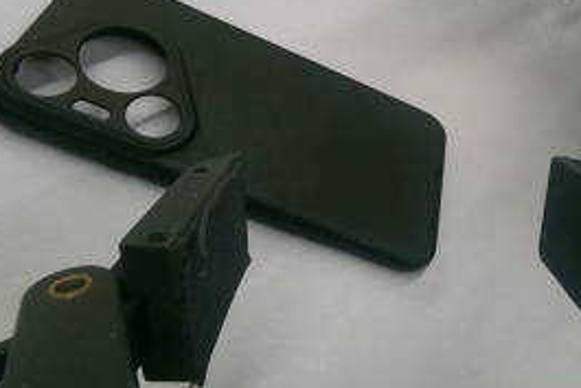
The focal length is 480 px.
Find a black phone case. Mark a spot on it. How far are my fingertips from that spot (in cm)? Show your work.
Where the fingertips would meet: at (389, 209), depth: about 11.2 cm
Black phone case: at (340, 147), depth: about 18.8 cm
Ahead = object depth - fingertip depth = 18.8 - 11.2 = 7.6 cm
Right of the fingertips: about -1.2 cm
Down from the fingertips: about -2.0 cm
Distance = sqrt(ahead^2 + right^2 + down^2) = sqrt(7.6^2 + (-1.2)^2 + (-2.0)^2) = 7.9 cm
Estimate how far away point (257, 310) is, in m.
0.15
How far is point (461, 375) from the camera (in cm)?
17.2
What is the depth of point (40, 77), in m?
0.16
